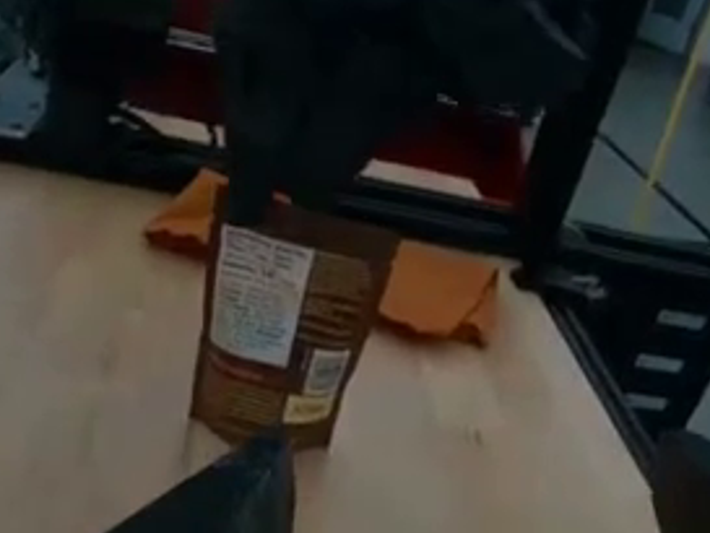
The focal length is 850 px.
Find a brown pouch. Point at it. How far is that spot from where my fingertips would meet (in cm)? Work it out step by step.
Where the fingertips would meet: at (478, 475), depth: about 11.0 cm
Brown pouch: at (300, 269), depth: about 36.1 cm
Forward = object depth - fingertip depth = 36.1 - 11.0 = 25.1 cm
Right of the fingertips: about -5.3 cm
Down from the fingertips: about -4.4 cm
Total distance = sqrt(forward^2 + right^2 + down^2) = sqrt(25.1^2 + (-5.3)^2 + (-4.4)^2) = 26.0 cm
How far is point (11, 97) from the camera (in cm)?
65.1
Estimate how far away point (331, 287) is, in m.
0.365
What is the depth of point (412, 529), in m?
0.385
